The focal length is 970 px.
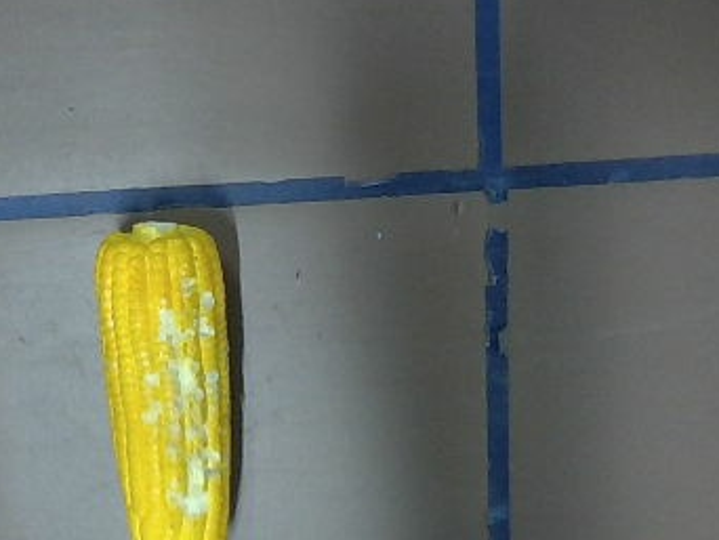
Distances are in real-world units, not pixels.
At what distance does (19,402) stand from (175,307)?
72 mm

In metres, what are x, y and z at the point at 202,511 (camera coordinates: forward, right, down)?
(0.365, -0.060, 0.092)

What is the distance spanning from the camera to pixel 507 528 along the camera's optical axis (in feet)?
1.28

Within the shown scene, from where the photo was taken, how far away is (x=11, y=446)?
0.36 meters

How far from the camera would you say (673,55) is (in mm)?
345

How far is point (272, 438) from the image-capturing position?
36.6cm

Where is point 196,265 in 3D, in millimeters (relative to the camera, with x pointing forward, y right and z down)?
(342, -58, -1)

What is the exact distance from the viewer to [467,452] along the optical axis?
0.38 meters

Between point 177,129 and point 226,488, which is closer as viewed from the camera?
point 177,129

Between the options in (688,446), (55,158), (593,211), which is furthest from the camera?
(688,446)

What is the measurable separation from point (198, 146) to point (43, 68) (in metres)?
0.06

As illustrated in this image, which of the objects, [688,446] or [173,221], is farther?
[688,446]

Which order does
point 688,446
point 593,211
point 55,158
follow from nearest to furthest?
point 55,158, point 593,211, point 688,446

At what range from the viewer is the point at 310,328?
355 millimetres

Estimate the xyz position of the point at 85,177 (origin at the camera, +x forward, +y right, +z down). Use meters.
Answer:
(0.335, -0.096, -0.032)

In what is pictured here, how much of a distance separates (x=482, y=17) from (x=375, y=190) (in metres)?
0.07

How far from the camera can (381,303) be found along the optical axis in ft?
1.17

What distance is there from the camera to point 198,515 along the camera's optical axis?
36.5cm

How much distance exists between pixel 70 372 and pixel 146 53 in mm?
119

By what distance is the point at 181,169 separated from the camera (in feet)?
1.10

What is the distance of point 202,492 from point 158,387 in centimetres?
4.6

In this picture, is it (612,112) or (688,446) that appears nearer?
(612,112)

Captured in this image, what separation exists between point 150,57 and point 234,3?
3.4 centimetres
